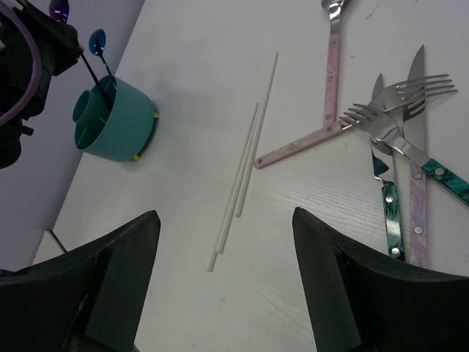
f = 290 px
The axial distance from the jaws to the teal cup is 29.5 centimetres.
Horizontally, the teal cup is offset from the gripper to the left.
